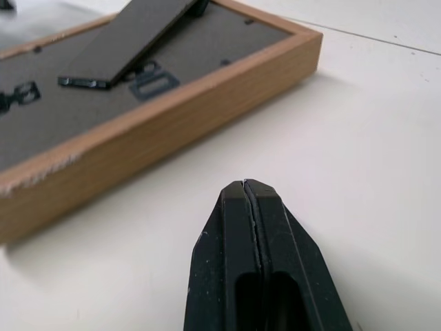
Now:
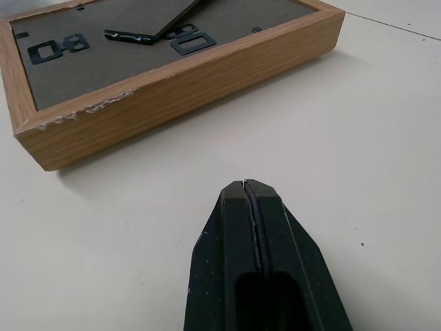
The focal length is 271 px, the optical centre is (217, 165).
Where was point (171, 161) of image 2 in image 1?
[131, 224]
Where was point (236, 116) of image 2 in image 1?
[207, 160]
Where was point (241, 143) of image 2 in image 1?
[213, 195]
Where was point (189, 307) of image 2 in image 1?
on the gripper
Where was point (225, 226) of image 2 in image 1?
on the gripper
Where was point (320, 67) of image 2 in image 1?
[300, 93]
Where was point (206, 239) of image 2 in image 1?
on the gripper
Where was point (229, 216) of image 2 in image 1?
on the gripper
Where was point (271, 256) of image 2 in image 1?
on the gripper
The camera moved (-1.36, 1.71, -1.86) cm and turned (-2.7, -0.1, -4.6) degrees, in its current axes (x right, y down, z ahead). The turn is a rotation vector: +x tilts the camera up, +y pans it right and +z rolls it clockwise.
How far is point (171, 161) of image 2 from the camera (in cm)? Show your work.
In image 1: (131, 224)
Lens distortion: small
Corrected for the turn = (131, 224) rotated by (2.7, 0.1, 4.6) degrees = (128, 204)
Parallax in x = 128 - 171 = -43 px
Pixels from centre = 128 - 217 = -89 px
Depth = (focal length × move right - pixels from centre × move ahead) / parallax = (271 × (-1.36) - (-89) × (-1.86)) / (-43) = (-368.56 - 165.54) / (-43) = -534.1 / (-43) = 12.4 cm
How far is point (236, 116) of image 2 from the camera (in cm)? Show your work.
In image 1: (207, 160)
Lens distortion: small
Corrected for the turn = (207, 160) rotated by (2.7, 0.1, 4.6) degrees = (208, 146)
Parallax in y = 146 - 116 = 30 px
Pixels from centre = 146 - 165 = -19 px
Depth = (focal length × move down - pixels from centre × move ahead) / parallax = (271 × 1.71 - (-19) × (-1.86)) / 30 = (463.41 - 35.34) / 30 = 428.07 / 30 = 14.3 cm
